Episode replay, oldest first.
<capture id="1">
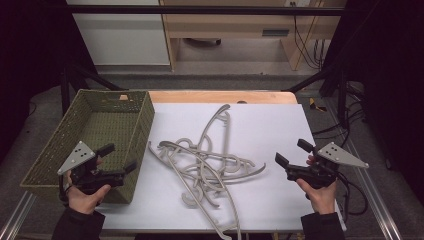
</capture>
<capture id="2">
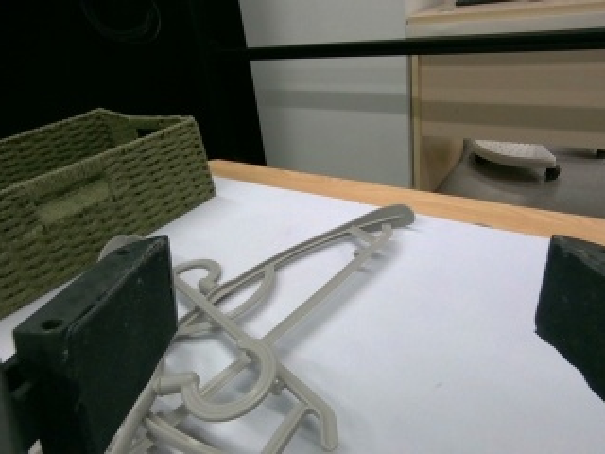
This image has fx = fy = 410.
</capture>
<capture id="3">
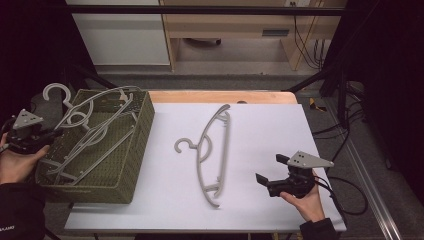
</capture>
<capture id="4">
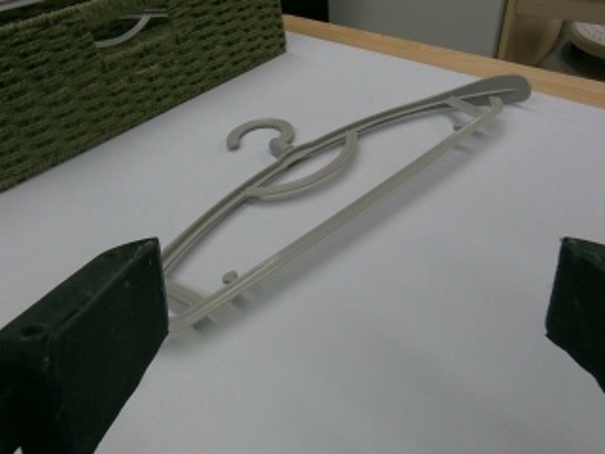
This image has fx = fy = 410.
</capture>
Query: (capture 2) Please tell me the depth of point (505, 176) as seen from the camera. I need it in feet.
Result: 5.9 ft
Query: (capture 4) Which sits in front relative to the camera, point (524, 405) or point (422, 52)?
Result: point (524, 405)
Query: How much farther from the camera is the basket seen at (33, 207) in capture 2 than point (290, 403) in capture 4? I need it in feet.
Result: 0.7 ft
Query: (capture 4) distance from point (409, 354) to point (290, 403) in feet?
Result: 0.2 ft
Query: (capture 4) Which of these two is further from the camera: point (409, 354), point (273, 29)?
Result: point (273, 29)
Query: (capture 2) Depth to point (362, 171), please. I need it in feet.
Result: 5.7 ft
